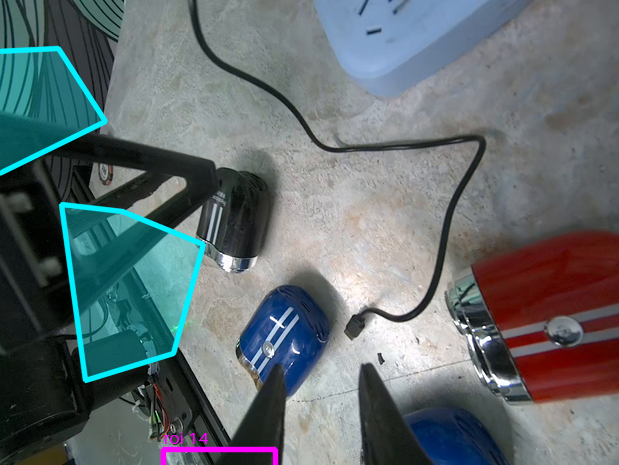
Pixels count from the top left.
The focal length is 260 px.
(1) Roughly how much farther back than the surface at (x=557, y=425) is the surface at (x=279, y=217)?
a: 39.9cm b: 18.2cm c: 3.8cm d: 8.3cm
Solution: d: 8.3cm
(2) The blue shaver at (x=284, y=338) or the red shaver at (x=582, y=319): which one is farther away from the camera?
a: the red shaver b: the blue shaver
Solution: b: the blue shaver
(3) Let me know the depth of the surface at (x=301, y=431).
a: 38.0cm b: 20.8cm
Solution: b: 20.8cm
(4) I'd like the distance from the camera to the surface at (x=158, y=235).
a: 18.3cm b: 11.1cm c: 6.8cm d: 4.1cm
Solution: b: 11.1cm
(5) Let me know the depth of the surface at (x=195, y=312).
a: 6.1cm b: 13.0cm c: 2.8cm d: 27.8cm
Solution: d: 27.8cm
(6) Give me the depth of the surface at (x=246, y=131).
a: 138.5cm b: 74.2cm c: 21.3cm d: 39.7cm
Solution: c: 21.3cm
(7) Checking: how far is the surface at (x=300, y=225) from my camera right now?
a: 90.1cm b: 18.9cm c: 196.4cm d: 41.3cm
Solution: b: 18.9cm
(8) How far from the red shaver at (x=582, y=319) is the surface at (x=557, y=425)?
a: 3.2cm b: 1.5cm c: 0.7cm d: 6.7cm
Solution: d: 6.7cm
